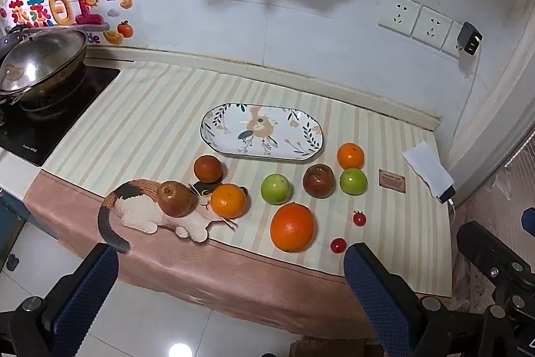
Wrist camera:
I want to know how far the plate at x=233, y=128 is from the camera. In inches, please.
25.0 inches

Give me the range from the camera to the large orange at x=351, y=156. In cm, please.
55.2 centimetres

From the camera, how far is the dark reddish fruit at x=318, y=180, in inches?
19.8 inches

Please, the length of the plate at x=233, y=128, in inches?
11.0 inches

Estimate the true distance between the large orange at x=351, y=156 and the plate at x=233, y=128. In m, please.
0.274 metres

